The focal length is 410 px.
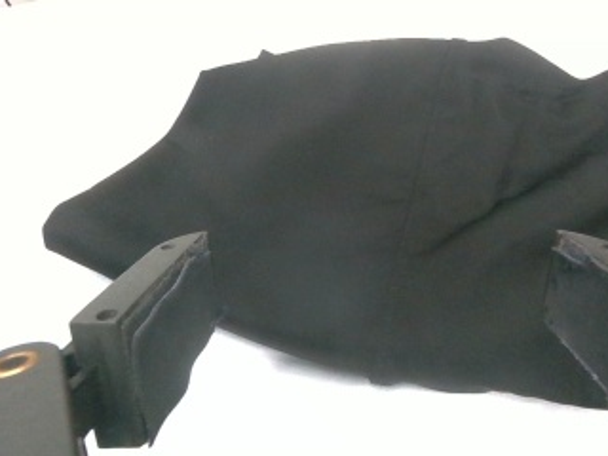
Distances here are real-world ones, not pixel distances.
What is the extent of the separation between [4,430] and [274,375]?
10.4 cm

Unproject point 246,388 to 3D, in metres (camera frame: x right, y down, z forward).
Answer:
(-0.020, 0.057, 0.148)

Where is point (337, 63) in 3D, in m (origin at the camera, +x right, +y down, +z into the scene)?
(0.019, -0.093, 0.233)

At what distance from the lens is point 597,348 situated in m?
0.075

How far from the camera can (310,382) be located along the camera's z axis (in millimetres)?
149

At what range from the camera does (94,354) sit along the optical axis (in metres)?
0.068

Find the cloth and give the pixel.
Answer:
(392, 217)

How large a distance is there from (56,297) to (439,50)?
0.750ft

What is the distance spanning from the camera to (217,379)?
151 mm

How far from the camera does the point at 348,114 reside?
22.0 centimetres

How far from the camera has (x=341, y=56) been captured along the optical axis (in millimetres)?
236

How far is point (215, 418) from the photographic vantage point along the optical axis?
0.468ft

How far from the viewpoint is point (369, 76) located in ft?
0.749
